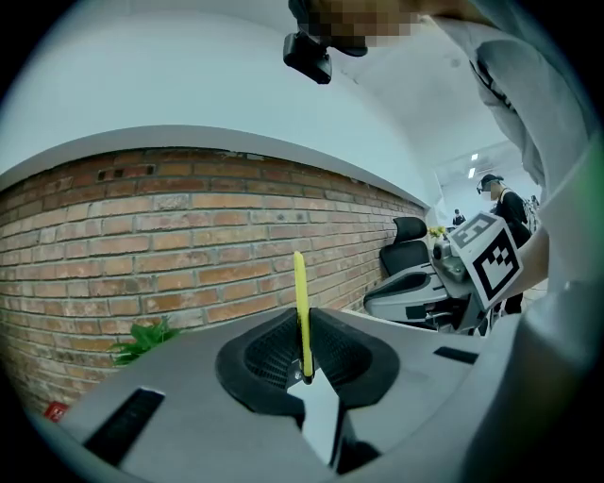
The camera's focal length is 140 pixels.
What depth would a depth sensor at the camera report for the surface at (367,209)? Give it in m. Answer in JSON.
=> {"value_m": 0.906}
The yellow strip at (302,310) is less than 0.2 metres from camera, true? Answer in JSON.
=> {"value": true}
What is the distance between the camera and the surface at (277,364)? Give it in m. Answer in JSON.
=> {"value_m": 0.077}
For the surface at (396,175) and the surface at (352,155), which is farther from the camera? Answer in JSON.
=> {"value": "surface at (396,175)"}
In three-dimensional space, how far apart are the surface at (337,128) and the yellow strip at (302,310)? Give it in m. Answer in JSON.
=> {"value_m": 0.806}
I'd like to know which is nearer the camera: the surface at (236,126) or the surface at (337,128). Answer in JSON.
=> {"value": "surface at (236,126)"}
